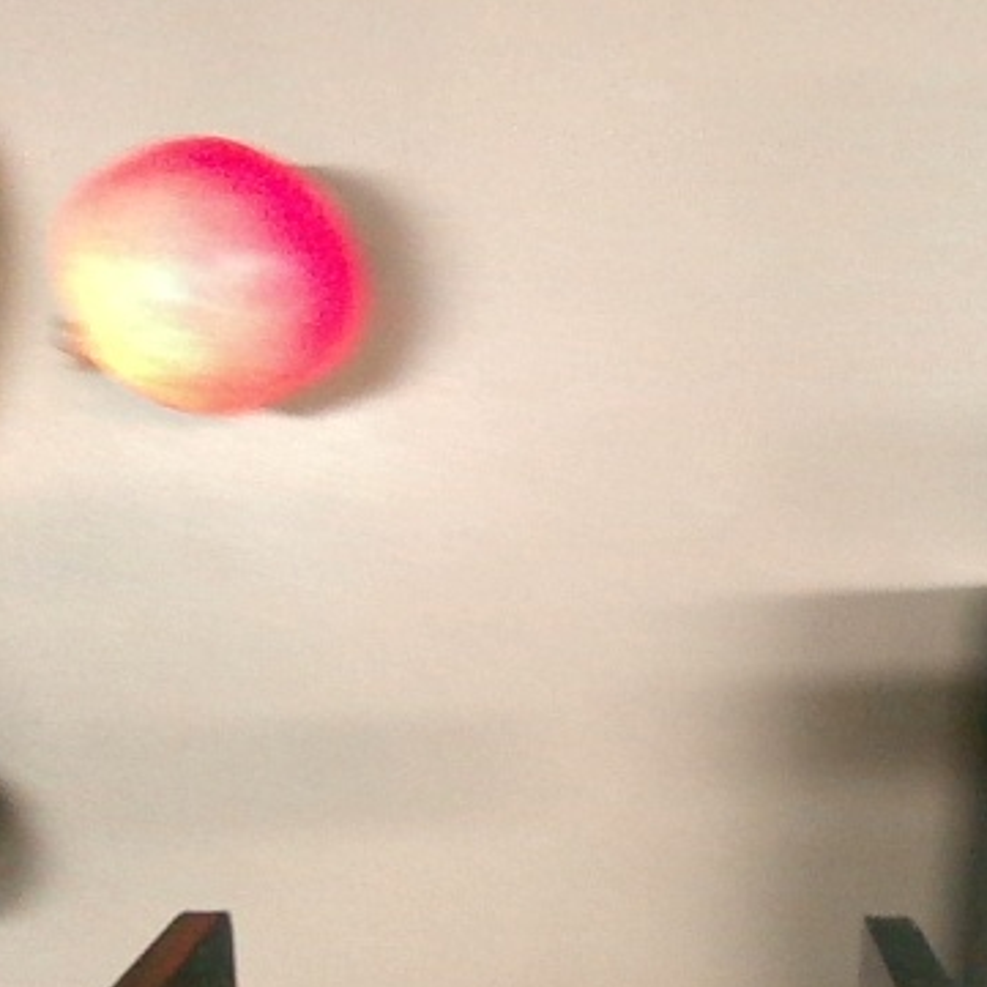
I'd like to know the width of the pinkish-red round fruit seen at [206, 266]. Round it. Write numbers in words.
=> eight centimetres
From where this photo was taken, how far away is the pinkish-red round fruit seen at [206, 266]? Round it. Write numbers in words.
=> twenty-seven centimetres
